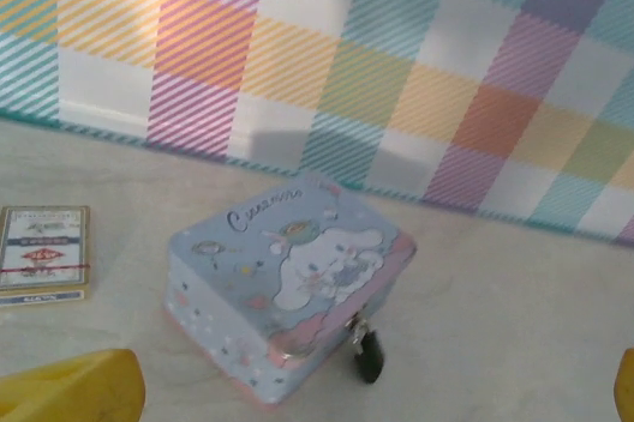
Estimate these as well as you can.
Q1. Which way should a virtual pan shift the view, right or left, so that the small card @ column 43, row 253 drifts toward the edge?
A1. right

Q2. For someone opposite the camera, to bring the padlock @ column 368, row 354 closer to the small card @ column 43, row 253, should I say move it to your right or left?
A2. right

